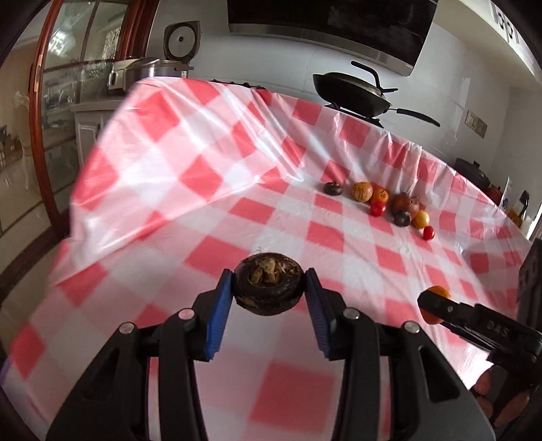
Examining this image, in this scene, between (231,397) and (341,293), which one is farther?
(341,293)

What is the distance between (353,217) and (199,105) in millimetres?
321

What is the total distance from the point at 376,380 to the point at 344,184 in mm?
451

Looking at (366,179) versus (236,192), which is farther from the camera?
(366,179)

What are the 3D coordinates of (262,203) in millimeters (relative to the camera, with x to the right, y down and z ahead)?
(-13, -31, 332)

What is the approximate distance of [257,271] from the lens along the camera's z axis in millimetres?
110

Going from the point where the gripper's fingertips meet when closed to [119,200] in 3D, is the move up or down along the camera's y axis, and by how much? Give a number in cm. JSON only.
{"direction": "up", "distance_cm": 5.9}

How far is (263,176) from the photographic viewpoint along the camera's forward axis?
380 mm

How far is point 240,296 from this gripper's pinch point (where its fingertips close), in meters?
0.03

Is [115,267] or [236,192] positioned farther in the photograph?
[236,192]

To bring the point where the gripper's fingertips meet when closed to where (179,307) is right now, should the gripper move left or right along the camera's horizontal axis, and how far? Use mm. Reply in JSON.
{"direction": "left", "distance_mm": 79}

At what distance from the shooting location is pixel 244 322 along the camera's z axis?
0.534 feet

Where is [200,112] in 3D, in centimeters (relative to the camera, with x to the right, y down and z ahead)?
(-9.7, -15.2, 24.7)

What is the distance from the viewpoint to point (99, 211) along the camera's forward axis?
0.15 metres

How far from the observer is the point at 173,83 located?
0.20m

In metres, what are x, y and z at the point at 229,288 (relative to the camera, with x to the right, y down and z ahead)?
(-0.022, 0.036, 0.108)

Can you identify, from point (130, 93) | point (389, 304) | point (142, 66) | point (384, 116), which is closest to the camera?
point (130, 93)

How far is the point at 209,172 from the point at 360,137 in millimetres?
322

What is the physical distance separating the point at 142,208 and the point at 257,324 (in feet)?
0.57

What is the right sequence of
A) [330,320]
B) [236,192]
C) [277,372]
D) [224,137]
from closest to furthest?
[330,320], [277,372], [224,137], [236,192]

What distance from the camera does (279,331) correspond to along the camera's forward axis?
6.38 inches

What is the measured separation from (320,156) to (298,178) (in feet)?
0.24

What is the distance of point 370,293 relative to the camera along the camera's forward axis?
21.8 centimetres

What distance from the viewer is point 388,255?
290 millimetres

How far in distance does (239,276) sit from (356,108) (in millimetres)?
702

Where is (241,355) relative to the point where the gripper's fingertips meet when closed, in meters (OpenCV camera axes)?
(-0.022, 0.068, 0.007)

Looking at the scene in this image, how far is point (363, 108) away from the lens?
1.881ft
